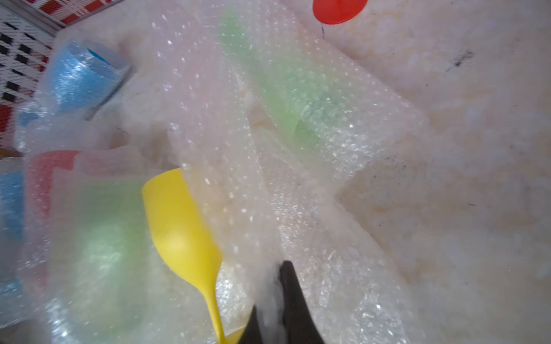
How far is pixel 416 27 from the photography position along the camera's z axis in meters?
0.23

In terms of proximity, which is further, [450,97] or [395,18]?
[395,18]

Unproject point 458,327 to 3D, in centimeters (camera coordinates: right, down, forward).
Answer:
(15.3, 12.5, 16.2)

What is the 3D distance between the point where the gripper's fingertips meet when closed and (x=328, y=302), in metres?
0.13

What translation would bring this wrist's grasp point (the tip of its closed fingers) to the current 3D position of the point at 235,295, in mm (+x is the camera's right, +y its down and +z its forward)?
(-50, 88, 130)

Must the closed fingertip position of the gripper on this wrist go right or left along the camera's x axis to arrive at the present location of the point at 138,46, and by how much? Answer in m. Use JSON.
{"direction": "left", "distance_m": 0.301}

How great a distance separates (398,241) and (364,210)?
0.04 meters

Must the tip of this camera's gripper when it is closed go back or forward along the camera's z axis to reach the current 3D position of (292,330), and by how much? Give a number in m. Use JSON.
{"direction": "back", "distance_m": 0.037}

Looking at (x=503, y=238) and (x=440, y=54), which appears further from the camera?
(x=440, y=54)

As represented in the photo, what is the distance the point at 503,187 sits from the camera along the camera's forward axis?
172mm

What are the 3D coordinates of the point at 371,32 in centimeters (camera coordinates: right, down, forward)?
(11.9, -16.2, 24.5)

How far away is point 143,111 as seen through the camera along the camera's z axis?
14.29 inches

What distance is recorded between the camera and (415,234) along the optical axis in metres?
0.18

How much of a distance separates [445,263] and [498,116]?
140 mm

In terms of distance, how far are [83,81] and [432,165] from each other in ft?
1.79

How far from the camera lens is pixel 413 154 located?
0.657 feet

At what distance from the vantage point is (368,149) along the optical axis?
0.14 m

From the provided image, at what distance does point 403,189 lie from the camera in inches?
7.73

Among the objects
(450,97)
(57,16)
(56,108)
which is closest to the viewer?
(450,97)

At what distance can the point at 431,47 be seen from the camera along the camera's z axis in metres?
0.22

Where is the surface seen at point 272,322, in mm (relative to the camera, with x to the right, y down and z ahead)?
(-2, 47, 63)

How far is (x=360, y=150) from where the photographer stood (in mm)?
143

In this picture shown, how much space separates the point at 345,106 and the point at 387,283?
158mm

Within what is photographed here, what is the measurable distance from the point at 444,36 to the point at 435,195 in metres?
0.17

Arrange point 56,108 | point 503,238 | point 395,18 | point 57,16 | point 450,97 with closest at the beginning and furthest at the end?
point 503,238
point 450,97
point 395,18
point 56,108
point 57,16

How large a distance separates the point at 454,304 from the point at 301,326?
7.55 inches

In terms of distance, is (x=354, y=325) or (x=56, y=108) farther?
(x=56, y=108)
